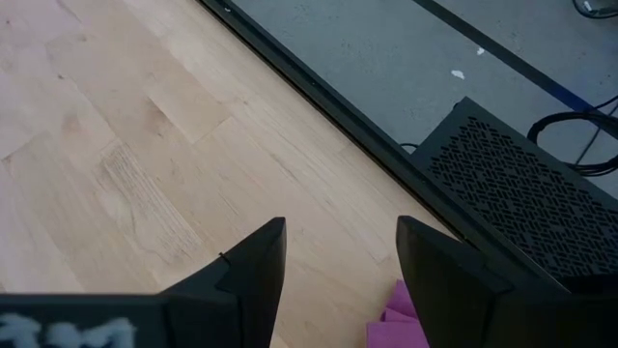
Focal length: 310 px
In camera coordinates, the spot at pixel (496, 155) has a depth of 581 mm.
Of the spot at pixel (122, 61) and the spot at pixel (488, 246), the lower depth value goes to the spot at pixel (488, 246).
The estimated depth of the spot at pixel (525, 16) from the camera is 1446 mm.
